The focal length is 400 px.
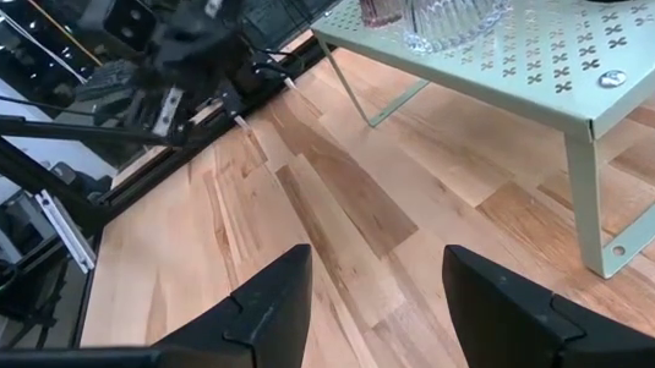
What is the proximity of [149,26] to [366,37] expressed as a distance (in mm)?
206

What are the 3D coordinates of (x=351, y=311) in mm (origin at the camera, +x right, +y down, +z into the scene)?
(20, 104, 322)

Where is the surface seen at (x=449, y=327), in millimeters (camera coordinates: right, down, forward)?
(85, 99, 268)

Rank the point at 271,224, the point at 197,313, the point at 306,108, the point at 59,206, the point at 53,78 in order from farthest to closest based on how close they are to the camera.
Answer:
the point at 53,78 → the point at 59,206 → the point at 306,108 → the point at 271,224 → the point at 197,313

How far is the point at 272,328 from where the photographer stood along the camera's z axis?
0.07m

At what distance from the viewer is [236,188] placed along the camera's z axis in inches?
22.53

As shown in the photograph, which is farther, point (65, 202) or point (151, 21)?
point (65, 202)

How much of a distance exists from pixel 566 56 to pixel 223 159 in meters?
0.56

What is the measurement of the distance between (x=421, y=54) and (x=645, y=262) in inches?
7.40

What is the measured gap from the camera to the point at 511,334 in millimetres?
69

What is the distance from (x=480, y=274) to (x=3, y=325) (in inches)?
156.48

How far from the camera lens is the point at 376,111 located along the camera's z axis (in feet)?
1.68

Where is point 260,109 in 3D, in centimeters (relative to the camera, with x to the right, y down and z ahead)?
(-12.1, -13.5, 72.8)

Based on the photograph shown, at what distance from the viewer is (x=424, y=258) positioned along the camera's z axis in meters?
0.32

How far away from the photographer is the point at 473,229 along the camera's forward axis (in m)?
0.31

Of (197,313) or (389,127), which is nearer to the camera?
(197,313)

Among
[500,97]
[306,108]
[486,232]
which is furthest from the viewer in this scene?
[306,108]

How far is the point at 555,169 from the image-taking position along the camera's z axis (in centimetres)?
30.9

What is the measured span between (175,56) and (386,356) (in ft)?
0.96

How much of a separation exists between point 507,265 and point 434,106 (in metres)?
0.23

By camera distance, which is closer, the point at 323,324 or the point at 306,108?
the point at 323,324

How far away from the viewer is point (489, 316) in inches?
3.02

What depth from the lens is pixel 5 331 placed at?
302.5 cm
